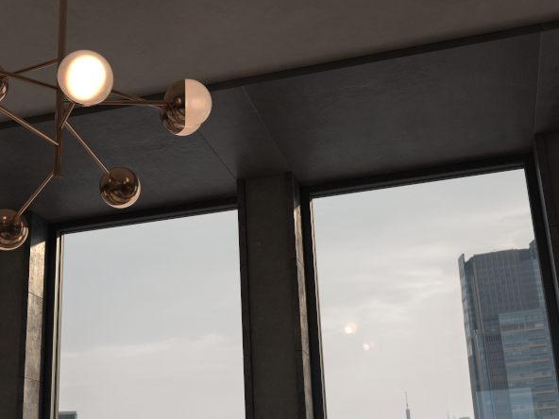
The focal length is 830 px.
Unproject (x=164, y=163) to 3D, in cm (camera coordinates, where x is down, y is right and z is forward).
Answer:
(-29, -73, 532)

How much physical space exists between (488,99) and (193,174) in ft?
6.32

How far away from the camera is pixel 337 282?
5.50 meters

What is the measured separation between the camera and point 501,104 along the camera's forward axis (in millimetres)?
4825

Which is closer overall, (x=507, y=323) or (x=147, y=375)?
(x=507, y=323)

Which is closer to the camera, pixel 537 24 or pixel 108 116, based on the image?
pixel 537 24

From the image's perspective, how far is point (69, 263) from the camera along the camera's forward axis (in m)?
6.05

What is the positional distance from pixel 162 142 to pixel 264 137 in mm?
614

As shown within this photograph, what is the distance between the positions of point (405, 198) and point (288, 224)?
0.82 m

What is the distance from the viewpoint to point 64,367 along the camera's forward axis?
18.9 feet

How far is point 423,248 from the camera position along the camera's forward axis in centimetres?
543

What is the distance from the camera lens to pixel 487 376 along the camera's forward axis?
5055 millimetres

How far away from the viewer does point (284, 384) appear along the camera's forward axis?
16.6 feet

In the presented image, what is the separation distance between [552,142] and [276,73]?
1.87m

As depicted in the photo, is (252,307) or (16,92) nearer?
(16,92)

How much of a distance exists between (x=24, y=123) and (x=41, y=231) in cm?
315

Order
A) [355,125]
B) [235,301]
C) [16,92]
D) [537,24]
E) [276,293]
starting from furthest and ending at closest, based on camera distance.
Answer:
[235,301], [276,293], [355,125], [16,92], [537,24]

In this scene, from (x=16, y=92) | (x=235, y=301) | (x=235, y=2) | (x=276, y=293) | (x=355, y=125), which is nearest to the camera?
(x=235, y=2)

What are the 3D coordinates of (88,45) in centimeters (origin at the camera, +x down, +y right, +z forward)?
(-80, -94, 413)

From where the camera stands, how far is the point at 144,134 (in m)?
4.93

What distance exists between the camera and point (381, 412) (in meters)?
5.13

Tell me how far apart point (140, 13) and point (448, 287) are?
2620 millimetres

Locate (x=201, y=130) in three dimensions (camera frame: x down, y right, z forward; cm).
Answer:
(-46, -46, 493)
